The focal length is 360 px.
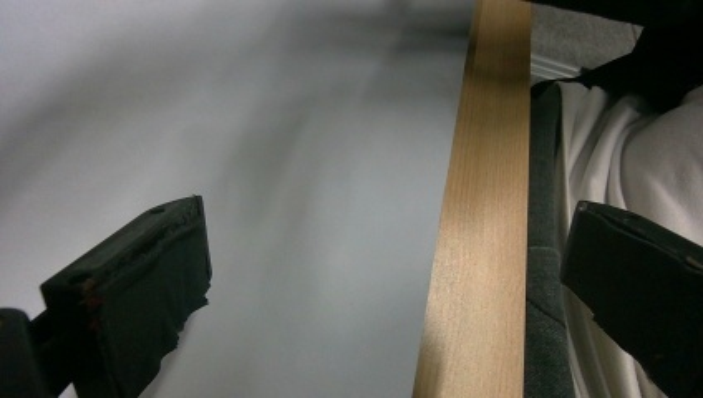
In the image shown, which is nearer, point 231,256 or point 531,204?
point 231,256

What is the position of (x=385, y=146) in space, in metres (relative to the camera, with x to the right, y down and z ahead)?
(0.014, -0.022, 0.154)

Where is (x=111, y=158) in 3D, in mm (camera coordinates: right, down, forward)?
(-92, -16, 137)

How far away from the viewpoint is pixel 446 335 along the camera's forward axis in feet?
0.439

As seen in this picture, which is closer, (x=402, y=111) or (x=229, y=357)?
(x=229, y=357)

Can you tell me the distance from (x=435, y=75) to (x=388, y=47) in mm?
28

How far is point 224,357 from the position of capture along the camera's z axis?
10.9cm

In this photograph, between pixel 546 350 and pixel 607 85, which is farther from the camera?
pixel 607 85

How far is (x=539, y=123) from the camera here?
233 mm

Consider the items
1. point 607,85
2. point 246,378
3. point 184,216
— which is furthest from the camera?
point 607,85

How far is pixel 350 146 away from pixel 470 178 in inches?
2.43

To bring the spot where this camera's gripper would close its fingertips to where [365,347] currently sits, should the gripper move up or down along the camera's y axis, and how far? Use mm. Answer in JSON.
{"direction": "down", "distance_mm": 40}

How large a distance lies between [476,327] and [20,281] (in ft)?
0.512

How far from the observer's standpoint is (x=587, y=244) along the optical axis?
0.080 m

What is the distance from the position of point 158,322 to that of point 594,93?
31.4 cm

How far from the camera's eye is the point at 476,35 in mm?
225

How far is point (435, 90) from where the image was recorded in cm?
17.3

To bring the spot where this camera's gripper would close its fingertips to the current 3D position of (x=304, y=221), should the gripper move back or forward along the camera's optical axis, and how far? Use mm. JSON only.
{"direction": "forward", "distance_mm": 20}

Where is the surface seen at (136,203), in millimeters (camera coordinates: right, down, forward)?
(-78, 1, 129)

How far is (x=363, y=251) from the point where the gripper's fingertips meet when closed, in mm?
21

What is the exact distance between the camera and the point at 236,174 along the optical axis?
0.139 m

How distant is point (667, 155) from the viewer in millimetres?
203

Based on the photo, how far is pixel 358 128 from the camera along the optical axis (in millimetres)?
157

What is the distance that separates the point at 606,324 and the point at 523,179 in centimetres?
11.2

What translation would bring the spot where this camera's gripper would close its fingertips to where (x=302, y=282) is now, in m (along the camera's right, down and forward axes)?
(-0.026, 0.021, 0.009)

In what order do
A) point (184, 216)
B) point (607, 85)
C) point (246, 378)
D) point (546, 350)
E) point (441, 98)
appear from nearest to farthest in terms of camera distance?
point (184, 216) → point (246, 378) → point (546, 350) → point (441, 98) → point (607, 85)

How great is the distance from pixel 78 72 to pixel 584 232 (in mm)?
197
